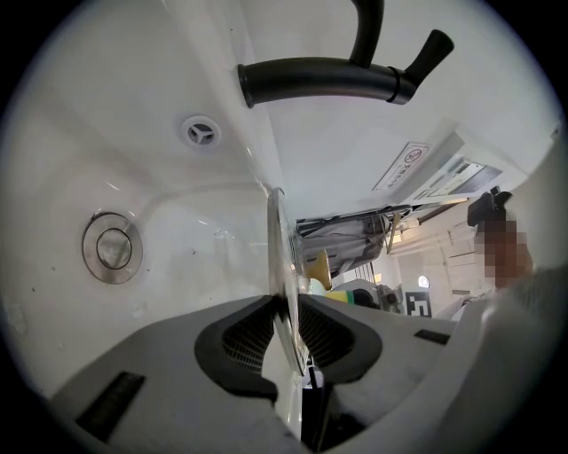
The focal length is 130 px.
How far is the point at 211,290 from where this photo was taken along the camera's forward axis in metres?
0.189

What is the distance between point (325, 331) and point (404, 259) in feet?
20.664

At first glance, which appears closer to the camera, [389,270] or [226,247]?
[226,247]

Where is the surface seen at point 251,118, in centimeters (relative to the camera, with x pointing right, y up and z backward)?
(-3.5, 11.8, -11.8)

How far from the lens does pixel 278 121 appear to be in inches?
8.04

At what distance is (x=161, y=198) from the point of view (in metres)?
0.119

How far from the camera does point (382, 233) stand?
811 mm

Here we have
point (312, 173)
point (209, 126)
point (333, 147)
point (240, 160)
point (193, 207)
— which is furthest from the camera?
point (312, 173)

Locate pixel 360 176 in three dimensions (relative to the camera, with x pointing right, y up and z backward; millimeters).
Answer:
(253, 172, -392)

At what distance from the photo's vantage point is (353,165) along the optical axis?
1.127 ft

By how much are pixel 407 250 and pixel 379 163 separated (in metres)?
5.418

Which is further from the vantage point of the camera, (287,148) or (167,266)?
(287,148)

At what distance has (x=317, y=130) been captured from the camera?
0.233 metres

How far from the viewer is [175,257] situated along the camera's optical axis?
140 millimetres

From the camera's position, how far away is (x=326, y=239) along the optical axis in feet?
2.855

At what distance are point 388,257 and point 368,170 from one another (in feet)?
19.055

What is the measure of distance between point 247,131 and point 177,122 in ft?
0.204
